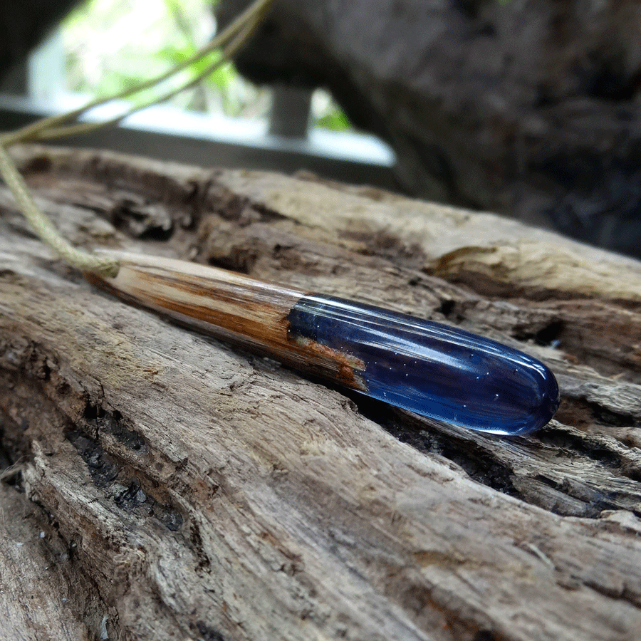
What depth does the camera see the resin and wood pendant at <350, 345> at?
1. 1.1 cm
2. 9.5 cm
3. 4.6 cm
4. 2.2 cm
2. 9.5 cm
Tell me the distance from the viewpoint to the spot at pixel <205, 318>.
1. 5.9 cm
2. 10.4 cm
2. 10.4 cm
From this vantage point, how far off is the spot at pixel <367, 293>?
1. 10.9 cm
2. 81.6 cm
3. 21.3 cm
4. 41.7 cm
1. 10.9 cm
does the spot at pixel <332, 444> sit further than 3.6 cm away from the lens
1. Yes
2. No
1. Yes
Give an estimate of the distance between the resin and wood pendant at <350, 345> and the spot at pixel <179, 422>.
2.1 cm
I'm wondering how far the spot at pixel <332, 444> is from the spot at pixel <205, 318>.
1. 2.6 cm
2. 1.5 cm
1. 2.6 cm
